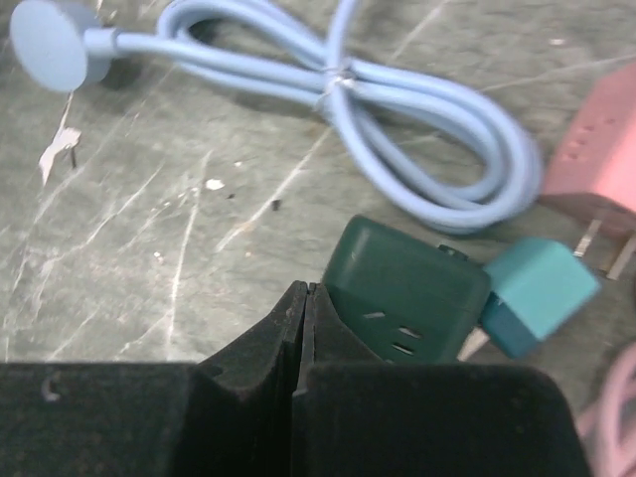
pixel (629, 185)-to-pixel (591, 72) depth gap (m) = 0.05
pixel (337, 282)-to-pixel (612, 260) depth gap (m) = 0.05
pixel (503, 303)-to-pixel (222, 298) depth gap (m) = 0.05
depth reading for pixel (108, 259) (m) = 0.22
real distance pixel (612, 260) to pixel (503, 303) (m) = 0.07
